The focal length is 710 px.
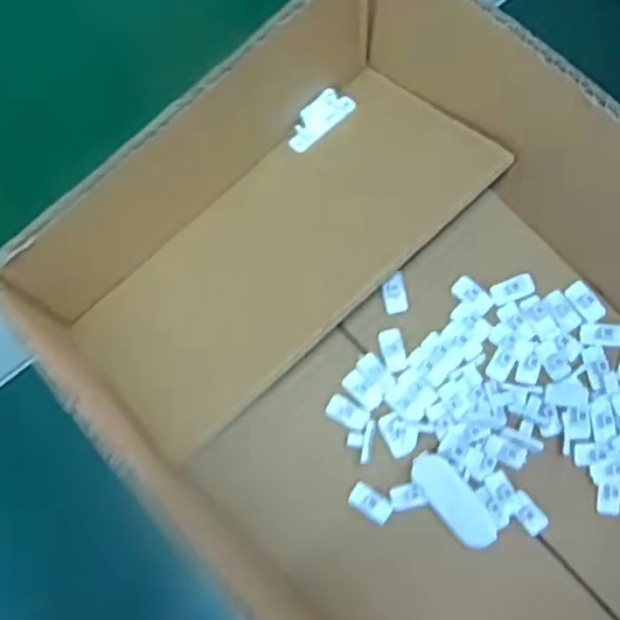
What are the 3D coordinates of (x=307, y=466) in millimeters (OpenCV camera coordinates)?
(-1, 76, 330)

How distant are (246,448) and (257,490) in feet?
0.07

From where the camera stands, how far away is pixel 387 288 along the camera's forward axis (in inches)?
13.55

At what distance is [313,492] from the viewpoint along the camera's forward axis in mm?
328

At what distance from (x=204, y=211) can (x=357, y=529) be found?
0.553 feet

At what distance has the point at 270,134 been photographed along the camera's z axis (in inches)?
13.76

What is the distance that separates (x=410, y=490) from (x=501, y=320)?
9.1 cm

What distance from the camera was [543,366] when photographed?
33.0 cm

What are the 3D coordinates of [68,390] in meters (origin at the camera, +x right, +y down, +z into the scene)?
(-0.087, 0.031, 0.256)

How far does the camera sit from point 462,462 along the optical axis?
31.9 centimetres

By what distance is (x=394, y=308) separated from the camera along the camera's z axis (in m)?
0.34

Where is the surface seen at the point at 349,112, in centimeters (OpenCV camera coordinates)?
(2.0, -9.1, 35.6)

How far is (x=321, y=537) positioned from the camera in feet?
1.06

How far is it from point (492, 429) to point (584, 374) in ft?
0.16

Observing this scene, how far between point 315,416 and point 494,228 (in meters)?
0.12

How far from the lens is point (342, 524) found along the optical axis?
0.33 meters

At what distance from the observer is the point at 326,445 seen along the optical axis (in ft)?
1.09
